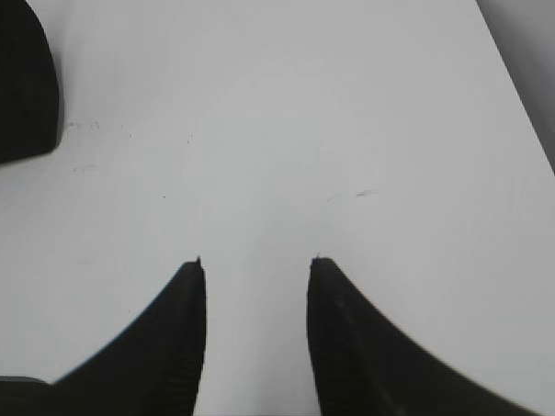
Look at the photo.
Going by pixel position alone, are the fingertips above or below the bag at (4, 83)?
below

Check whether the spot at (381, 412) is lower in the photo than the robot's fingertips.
yes

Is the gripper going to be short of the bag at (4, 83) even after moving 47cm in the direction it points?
no

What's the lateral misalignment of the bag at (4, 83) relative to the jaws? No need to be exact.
19cm to the left

